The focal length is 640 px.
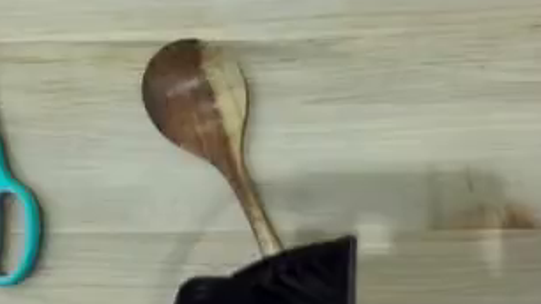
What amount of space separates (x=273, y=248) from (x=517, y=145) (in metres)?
0.188

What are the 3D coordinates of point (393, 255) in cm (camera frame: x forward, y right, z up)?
(44.3, 8.6, -7.3)

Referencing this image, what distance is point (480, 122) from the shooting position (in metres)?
0.447

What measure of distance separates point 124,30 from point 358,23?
0.168 metres

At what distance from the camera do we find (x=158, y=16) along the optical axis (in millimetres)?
489

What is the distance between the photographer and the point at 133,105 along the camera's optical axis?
0.483 m

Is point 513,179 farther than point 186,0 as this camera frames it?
No

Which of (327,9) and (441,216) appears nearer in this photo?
(441,216)

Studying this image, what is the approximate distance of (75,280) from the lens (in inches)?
18.52

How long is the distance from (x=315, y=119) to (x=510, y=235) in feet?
0.529

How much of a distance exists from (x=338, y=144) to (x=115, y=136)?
0.159 m

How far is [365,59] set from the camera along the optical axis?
465 mm

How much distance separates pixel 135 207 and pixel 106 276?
5.2cm

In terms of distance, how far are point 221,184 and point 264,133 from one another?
47 mm

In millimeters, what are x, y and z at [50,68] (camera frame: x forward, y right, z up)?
(494, -155, 59)

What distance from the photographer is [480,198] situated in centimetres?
44.0

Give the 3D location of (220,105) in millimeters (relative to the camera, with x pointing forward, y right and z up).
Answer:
(461, -34, 32)

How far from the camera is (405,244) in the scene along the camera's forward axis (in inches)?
17.43

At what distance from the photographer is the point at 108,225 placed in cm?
47.3

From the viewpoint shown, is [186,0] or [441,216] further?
[186,0]

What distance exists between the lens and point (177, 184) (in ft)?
1.542
